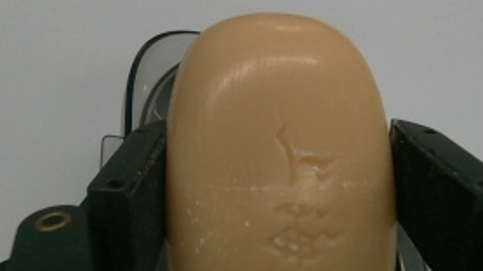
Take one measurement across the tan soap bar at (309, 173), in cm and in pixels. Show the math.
Actual size ≈ 5.3 cm
Edges: (167, 173), (391, 173)
Apparent size = 391 - 167 = 224 px
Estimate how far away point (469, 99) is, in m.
0.201
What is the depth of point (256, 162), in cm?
8.2
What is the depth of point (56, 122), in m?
0.184
